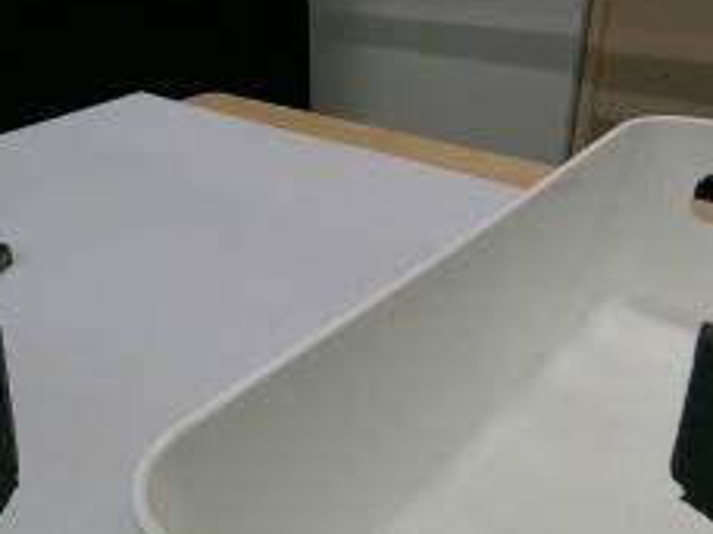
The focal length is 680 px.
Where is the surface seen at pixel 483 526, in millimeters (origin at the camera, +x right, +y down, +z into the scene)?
(42, 88, 230)

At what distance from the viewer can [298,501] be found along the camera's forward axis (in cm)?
18.2

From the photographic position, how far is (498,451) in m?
0.261

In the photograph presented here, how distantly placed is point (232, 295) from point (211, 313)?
0.81 inches

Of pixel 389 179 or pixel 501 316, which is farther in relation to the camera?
pixel 389 179

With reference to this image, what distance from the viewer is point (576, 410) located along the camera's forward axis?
282 mm

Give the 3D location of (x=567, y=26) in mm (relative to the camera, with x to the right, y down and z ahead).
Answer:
(433, -500, 1500)

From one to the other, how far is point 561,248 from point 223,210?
0.256 metres

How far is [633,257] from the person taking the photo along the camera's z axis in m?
0.327

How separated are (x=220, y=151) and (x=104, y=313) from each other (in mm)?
254

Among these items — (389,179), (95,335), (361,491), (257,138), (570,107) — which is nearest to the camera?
(361,491)

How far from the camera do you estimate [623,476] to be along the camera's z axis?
252 millimetres

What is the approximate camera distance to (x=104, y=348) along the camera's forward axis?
32.5 cm

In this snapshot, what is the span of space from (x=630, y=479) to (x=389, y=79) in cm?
164.0

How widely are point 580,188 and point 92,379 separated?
8.92 inches

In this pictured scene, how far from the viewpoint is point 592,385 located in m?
0.295

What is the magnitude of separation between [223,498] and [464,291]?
0.104 meters

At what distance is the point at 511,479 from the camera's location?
24.9 cm

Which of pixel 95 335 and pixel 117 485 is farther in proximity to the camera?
pixel 95 335

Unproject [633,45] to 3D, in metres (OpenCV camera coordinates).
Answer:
(0.545, -0.441, 1.446)

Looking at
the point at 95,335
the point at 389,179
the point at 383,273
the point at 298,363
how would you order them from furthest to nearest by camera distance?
the point at 389,179 → the point at 383,273 → the point at 95,335 → the point at 298,363

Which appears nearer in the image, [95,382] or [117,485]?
[117,485]

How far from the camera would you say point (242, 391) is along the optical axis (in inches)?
5.94
